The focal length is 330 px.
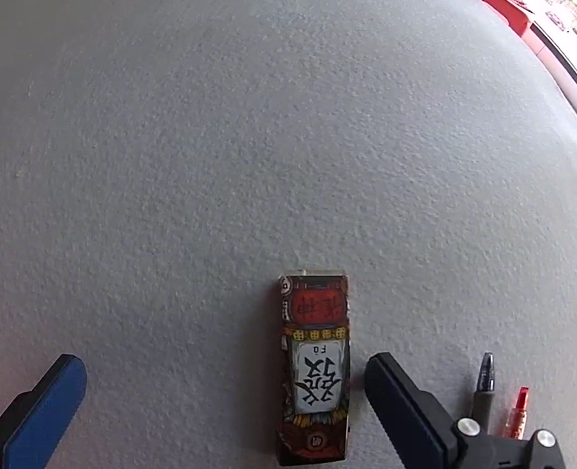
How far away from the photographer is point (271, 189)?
0.124 m

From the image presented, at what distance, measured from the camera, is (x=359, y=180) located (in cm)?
13.2

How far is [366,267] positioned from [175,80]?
11.6 cm

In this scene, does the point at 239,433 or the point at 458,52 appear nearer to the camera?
the point at 239,433

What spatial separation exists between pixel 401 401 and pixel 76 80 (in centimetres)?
19.2

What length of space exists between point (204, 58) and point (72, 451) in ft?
0.590

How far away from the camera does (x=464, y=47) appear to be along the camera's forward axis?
0.193 m

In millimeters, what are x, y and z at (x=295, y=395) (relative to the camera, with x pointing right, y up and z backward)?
(4, -48, -92)

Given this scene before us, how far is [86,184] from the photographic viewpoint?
112 mm

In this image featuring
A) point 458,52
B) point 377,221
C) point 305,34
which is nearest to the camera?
point 377,221

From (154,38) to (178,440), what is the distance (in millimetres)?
186

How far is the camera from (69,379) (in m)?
0.080

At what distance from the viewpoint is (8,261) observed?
9.6cm

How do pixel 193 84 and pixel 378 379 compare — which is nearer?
pixel 378 379

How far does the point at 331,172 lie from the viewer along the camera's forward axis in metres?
0.131

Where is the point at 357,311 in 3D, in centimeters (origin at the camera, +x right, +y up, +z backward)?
(2.5, -2.7, -11.4)

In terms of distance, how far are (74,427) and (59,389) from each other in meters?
0.024

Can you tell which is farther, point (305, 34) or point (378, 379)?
point (305, 34)

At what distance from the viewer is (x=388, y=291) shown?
0.119 m

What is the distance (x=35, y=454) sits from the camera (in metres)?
0.051

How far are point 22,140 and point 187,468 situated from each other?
0.520 ft

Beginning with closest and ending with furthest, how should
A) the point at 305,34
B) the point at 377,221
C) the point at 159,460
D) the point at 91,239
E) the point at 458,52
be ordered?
the point at 159,460 < the point at 91,239 < the point at 377,221 < the point at 305,34 < the point at 458,52

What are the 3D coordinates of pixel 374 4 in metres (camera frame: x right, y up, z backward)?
(0.069, 0.161, -0.187)
